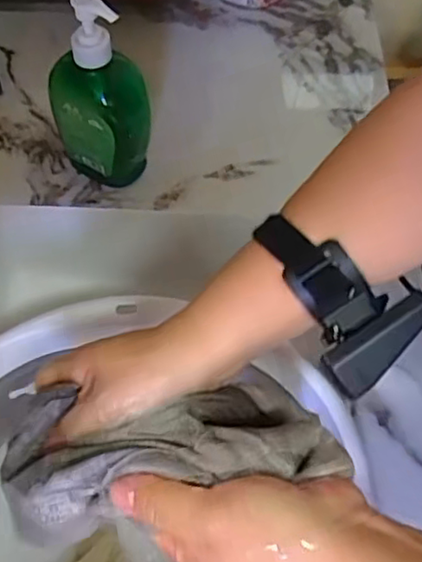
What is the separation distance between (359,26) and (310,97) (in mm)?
122

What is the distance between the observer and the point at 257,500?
0.304 m

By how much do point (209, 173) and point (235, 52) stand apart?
0.181 meters

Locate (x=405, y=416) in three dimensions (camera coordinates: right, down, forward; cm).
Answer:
(13.8, 9.5, 48.4)

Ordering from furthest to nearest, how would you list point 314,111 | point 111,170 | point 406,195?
point 314,111 → point 111,170 → point 406,195

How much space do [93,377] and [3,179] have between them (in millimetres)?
299

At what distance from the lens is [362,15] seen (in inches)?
27.66

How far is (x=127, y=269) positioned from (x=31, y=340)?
0.485 ft

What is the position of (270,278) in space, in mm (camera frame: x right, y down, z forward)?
(32, -3, 355)

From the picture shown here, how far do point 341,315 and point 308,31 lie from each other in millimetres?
446

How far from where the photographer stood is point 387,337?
1.206 ft

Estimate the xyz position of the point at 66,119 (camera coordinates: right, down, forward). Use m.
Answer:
(-0.128, -0.143, 0.524)

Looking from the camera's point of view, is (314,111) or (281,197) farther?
(314,111)

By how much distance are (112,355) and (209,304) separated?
0.063 m

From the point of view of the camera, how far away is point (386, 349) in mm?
368

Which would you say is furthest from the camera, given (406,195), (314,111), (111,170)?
(314,111)

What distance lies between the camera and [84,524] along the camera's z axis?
0.348 m

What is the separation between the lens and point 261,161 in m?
0.601

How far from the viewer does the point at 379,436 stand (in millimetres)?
477

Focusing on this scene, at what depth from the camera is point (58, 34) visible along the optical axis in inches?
27.22

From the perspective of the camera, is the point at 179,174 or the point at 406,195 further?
the point at 179,174

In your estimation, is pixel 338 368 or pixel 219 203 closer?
pixel 338 368

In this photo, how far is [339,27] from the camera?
2.275 feet
